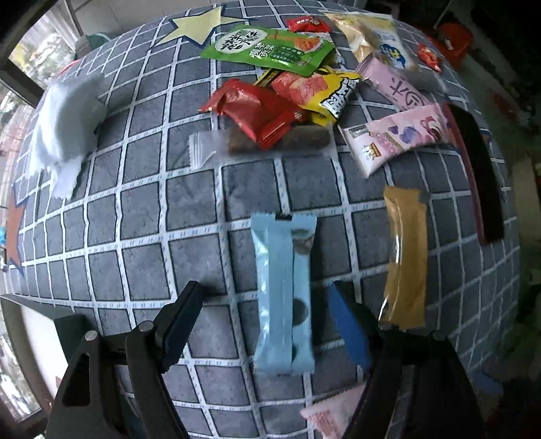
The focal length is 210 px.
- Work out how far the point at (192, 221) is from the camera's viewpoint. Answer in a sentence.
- Seen from the camera, the point at (192, 221) lies at a depth of 12.4 centimeters.
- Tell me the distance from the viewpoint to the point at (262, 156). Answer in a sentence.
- In this image, the depth of the point at (262, 156) is roughly 13.0 centimeters.
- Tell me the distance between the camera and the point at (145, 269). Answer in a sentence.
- Measured from the camera, the point at (145, 269) is 12.0 centimeters away.
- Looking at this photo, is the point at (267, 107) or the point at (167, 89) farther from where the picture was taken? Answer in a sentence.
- Of the point at (267, 107) and the point at (167, 89), the one farther from the camera is the point at (167, 89).
